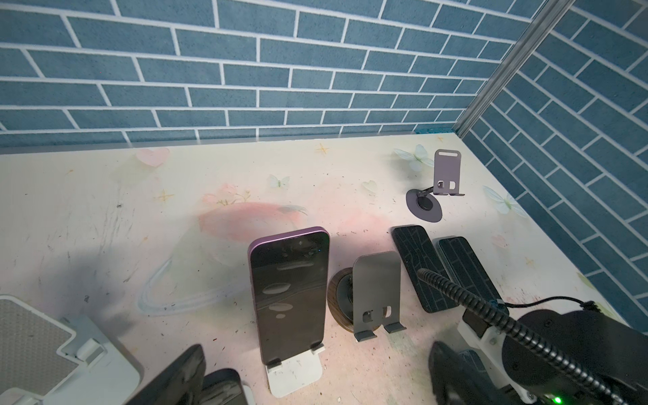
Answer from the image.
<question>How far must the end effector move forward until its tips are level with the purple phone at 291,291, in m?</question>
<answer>Approx. 0.093 m.</answer>
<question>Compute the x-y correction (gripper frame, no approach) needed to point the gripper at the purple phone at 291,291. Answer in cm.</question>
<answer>Left 2.3 cm and down 6.2 cm.</answer>
